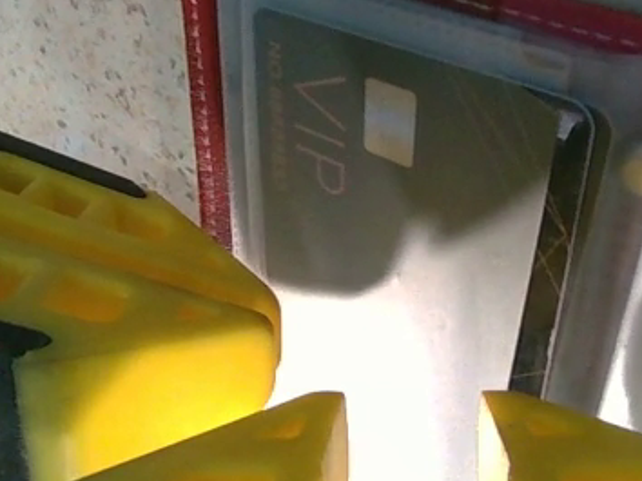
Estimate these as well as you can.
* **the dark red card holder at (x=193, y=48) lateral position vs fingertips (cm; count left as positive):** +4
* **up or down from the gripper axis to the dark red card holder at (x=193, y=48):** up
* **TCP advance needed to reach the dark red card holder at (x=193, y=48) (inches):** 2
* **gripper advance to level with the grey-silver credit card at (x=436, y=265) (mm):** 14
